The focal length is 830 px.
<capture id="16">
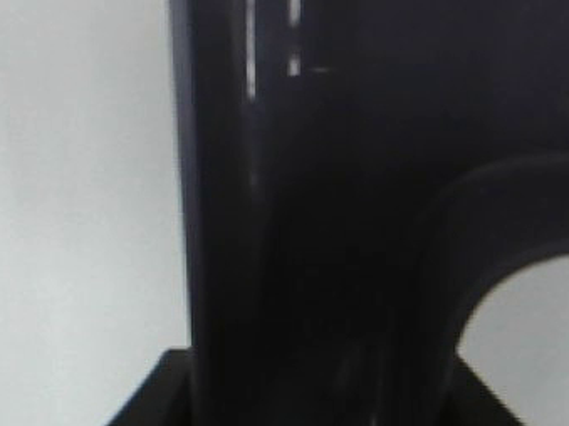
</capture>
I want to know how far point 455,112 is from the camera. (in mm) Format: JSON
{"value_mm": 144}
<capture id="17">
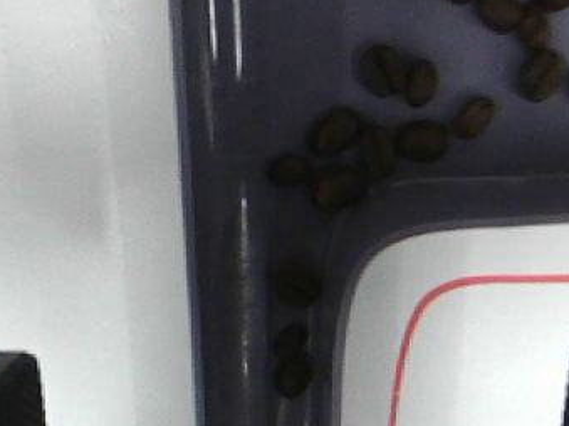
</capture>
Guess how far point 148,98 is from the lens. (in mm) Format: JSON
{"value_mm": 156}
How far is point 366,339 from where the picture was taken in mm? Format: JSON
{"value_mm": 183}
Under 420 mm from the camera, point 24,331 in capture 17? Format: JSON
{"value": true}
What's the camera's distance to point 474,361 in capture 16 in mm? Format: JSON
{"value_mm": 186}
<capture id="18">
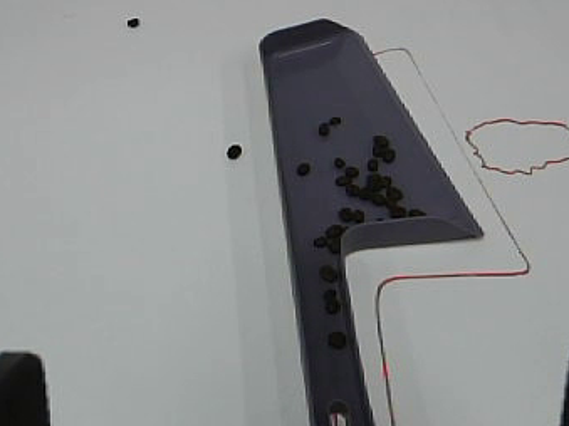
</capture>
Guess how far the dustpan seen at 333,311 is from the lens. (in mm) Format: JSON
{"value_mm": 433}
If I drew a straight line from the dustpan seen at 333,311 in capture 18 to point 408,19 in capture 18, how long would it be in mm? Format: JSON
{"value_mm": 278}
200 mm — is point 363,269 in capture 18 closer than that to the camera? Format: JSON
{"value": false}
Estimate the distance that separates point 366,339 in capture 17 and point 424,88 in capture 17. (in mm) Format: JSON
{"value_mm": 58}
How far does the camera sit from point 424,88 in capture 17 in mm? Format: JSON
{"value_mm": 158}
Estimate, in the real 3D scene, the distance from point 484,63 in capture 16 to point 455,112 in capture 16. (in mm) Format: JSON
{"value_mm": 10}
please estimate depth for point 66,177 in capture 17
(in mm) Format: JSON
{"value_mm": 160}
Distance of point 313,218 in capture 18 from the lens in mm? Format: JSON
{"value_mm": 482}
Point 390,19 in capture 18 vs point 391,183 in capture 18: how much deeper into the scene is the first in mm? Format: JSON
{"value_mm": 115}
